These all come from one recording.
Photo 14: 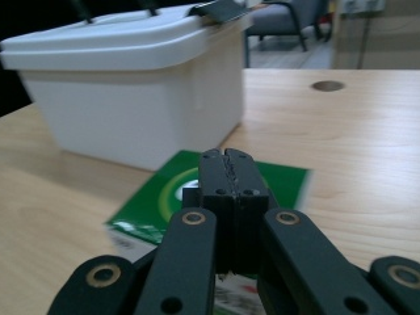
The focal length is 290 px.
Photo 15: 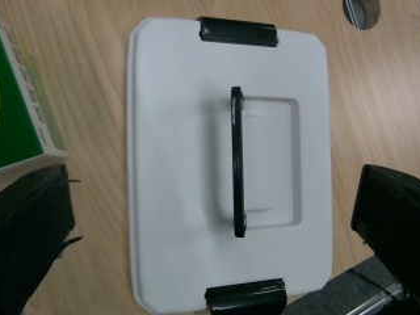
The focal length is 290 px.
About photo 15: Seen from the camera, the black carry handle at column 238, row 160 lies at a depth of nineteen centimetres.
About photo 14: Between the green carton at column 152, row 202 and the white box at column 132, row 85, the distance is thirteen centimetres.
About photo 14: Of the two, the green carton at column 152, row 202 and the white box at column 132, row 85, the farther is the white box.
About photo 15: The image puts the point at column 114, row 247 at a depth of twenty-three centimetres.
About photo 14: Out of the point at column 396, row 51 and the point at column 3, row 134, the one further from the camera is the point at column 396, row 51.
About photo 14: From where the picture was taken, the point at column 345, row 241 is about twenty centimetres away.
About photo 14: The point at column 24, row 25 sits seventy-six centimetres from the camera.
